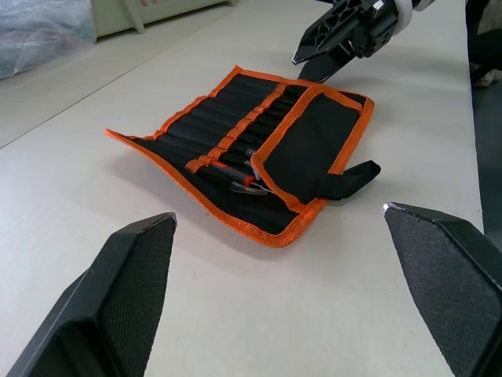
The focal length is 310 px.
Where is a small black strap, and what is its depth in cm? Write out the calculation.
Location: (333, 186)
Edges: (315, 193), (379, 172)
Size in pixels = sqrt((379 - 315)^2 + (193 - 172)^2) = 67 px
Actual size: about 5.0 cm
Depth = focal length * actual size / size in pixels = 310 * 5.0 / 67 = 23.1 cm
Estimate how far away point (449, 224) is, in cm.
7.4
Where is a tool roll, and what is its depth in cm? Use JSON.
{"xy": [260, 148], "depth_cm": 24.8}
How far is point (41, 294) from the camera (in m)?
0.169
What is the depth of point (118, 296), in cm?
6.1
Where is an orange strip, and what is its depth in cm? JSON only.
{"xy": [281, 239], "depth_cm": 19.0}
